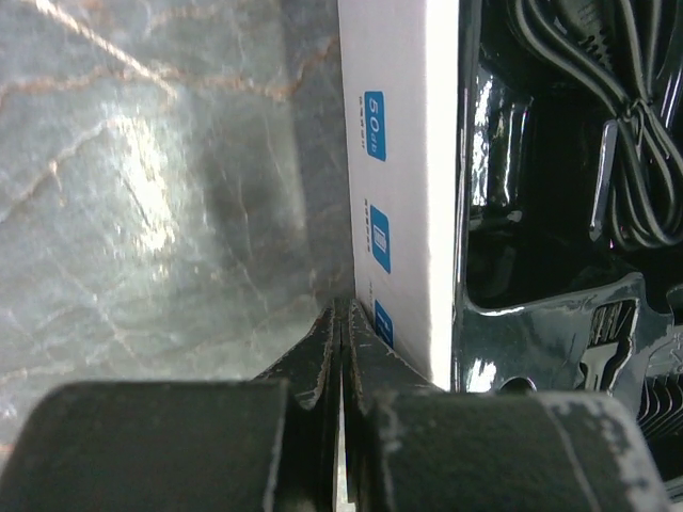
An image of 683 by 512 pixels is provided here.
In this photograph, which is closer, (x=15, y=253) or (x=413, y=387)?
(x=413, y=387)

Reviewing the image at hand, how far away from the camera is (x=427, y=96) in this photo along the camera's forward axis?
0.08 metres

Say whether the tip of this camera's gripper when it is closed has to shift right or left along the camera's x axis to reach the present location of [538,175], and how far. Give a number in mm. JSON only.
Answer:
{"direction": "right", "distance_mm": 62}

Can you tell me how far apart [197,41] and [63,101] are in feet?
0.13

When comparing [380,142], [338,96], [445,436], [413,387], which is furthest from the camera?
[338,96]

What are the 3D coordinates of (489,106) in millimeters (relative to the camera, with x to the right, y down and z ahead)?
(42, -45, 124)

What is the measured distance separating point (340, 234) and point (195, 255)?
0.157 ft

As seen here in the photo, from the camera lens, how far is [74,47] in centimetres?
10.7

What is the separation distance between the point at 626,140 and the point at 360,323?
0.10 m

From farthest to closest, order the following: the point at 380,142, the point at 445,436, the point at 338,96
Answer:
the point at 338,96 > the point at 380,142 > the point at 445,436

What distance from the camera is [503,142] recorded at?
0.422 ft

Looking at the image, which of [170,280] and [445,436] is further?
[170,280]

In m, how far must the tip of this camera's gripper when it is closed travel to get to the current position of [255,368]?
0.04

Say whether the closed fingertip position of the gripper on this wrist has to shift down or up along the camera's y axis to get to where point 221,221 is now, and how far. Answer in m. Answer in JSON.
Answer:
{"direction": "up", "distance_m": 0.030}

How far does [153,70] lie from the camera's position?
11.3 centimetres

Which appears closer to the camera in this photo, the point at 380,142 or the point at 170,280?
the point at 380,142

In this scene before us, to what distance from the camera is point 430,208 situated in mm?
90

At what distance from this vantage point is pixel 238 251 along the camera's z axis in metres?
0.14

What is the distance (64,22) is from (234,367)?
0.11m

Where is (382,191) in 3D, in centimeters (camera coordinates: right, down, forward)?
(0.9, -1.8, 11.2)

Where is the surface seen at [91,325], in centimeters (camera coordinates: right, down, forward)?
(-8.3, 2.2, 13.3)

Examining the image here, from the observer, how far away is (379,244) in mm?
121

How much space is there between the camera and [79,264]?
0.413ft

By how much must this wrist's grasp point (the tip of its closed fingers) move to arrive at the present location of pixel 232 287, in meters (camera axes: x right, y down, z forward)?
(-0.037, -0.009, -0.009)

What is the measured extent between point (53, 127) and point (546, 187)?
144mm

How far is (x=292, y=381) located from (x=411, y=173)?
0.169 ft

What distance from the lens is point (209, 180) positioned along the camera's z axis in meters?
0.13
